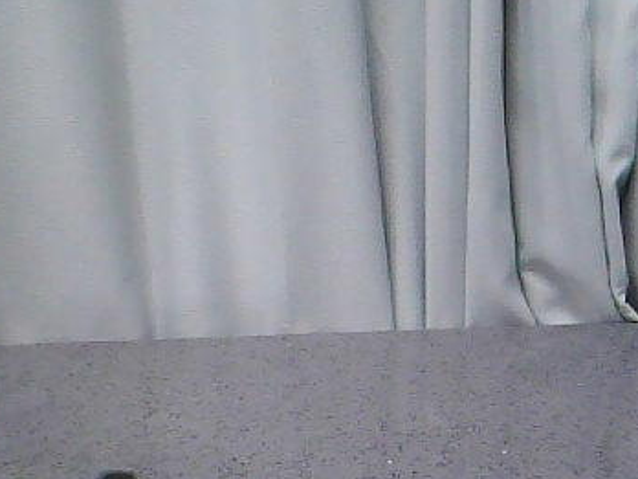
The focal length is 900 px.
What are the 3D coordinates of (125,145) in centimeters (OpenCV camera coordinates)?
(-14.4, -6.9, 69.7)

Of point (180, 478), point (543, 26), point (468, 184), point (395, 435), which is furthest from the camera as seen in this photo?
point (468, 184)

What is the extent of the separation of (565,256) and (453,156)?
125mm

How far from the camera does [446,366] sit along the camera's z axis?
66.5 cm

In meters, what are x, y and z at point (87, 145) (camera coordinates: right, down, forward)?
(-0.169, -0.068, 0.685)

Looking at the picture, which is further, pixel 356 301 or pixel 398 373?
pixel 356 301

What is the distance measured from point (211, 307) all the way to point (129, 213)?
3.87 inches

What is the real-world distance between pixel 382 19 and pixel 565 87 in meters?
0.14

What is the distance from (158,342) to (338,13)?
0.953 ft

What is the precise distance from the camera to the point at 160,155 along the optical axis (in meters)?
0.70

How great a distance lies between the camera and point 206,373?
26.44 inches

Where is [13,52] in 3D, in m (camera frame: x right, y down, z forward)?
(-0.211, -0.129, 0.660)

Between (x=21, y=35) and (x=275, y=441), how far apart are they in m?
0.33

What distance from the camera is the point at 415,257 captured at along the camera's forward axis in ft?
2.37

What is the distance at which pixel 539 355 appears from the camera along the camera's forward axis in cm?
67.9

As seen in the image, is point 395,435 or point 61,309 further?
point 61,309

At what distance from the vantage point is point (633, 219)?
701mm

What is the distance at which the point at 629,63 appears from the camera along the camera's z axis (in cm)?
65.0

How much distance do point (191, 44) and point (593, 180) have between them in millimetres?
315

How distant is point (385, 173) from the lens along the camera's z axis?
709mm

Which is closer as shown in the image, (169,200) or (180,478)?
(180,478)

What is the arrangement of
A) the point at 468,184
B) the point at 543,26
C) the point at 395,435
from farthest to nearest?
1. the point at 468,184
2. the point at 543,26
3. the point at 395,435

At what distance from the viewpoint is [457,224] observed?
27.75 inches
